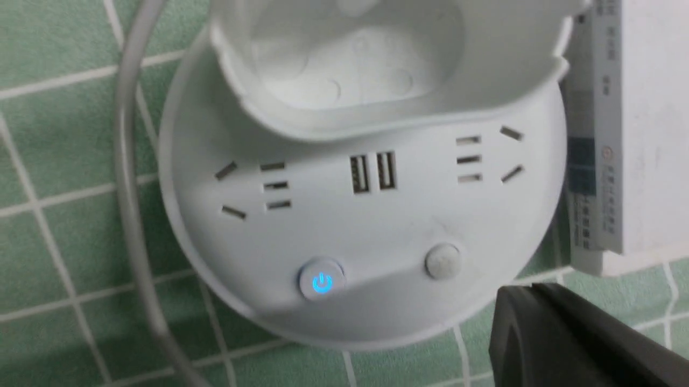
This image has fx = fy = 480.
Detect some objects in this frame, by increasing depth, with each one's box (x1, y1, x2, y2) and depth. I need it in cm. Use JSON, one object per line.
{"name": "white box", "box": [564, 0, 689, 275], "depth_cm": 14.8}
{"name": "white round power strip", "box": [159, 30, 566, 350], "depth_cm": 16.2}
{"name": "grey cable", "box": [114, 0, 210, 387], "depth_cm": 17.3}

